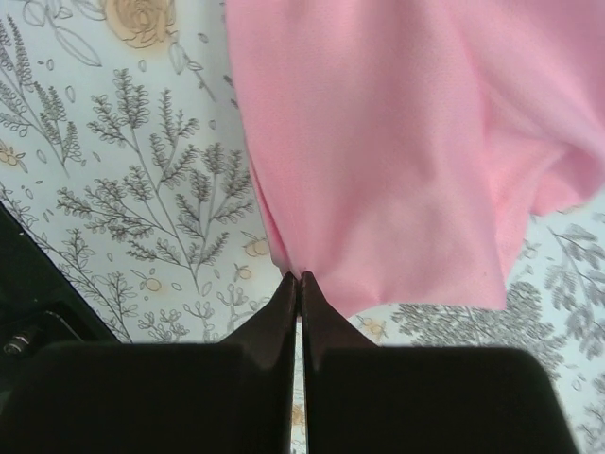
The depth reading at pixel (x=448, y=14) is 142 millimeters.
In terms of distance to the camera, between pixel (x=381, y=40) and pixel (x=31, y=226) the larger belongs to pixel (x=31, y=226).
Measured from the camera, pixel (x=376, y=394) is 31 millimeters away.
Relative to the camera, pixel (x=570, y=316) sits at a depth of 223 millimeters.
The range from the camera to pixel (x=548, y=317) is 223 millimeters.
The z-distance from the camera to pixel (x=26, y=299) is 223 millimeters.
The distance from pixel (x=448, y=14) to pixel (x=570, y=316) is 190 millimeters.
